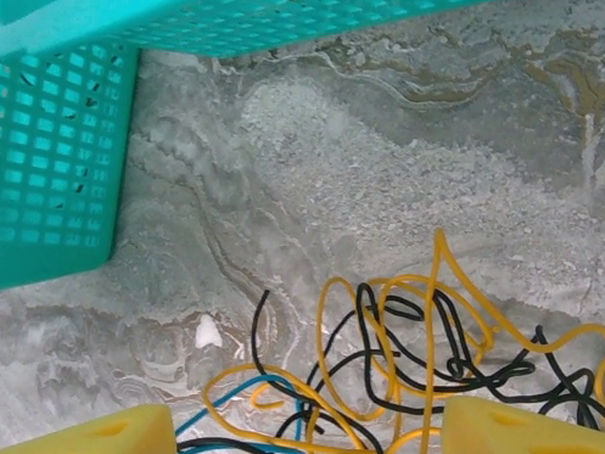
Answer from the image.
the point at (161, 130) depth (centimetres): 30.0
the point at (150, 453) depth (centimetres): 8.0
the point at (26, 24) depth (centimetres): 17.0
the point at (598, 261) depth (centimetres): 13.9
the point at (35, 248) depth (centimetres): 26.9
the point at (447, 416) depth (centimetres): 9.0
